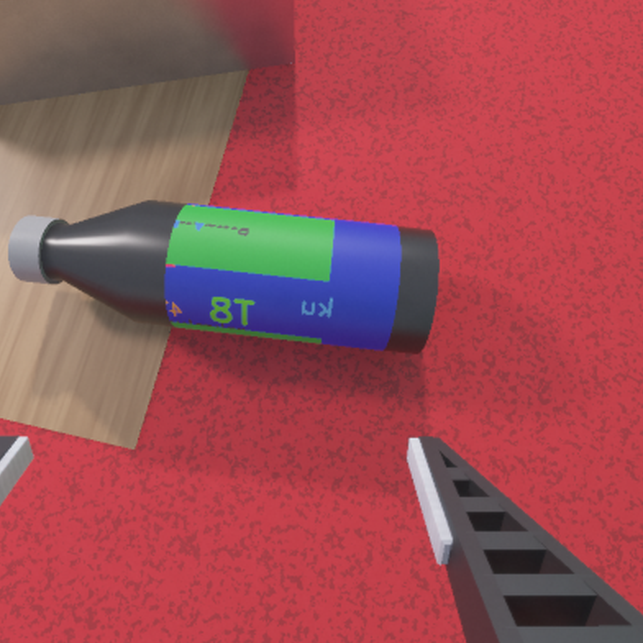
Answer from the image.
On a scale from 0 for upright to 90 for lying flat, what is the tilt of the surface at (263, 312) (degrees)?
40
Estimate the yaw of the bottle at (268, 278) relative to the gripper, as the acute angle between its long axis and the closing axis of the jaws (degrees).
6
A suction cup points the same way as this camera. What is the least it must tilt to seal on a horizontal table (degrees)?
12
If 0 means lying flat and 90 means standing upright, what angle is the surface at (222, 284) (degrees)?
28
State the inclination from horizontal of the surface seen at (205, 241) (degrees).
5
